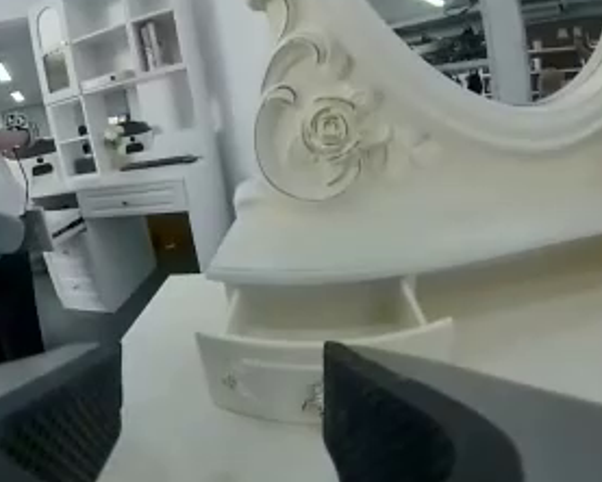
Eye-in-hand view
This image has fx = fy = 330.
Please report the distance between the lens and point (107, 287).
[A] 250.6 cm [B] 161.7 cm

B

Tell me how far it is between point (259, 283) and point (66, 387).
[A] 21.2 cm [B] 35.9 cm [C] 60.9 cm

A

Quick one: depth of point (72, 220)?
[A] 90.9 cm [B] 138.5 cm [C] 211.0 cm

B

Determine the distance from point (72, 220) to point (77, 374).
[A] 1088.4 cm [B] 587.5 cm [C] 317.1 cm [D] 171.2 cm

D

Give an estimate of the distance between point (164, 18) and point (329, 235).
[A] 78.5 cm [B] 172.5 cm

B

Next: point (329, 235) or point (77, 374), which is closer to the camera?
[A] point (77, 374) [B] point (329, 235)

A

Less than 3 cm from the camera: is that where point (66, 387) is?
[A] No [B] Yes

A

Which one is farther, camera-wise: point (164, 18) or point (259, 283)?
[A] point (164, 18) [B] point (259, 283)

A

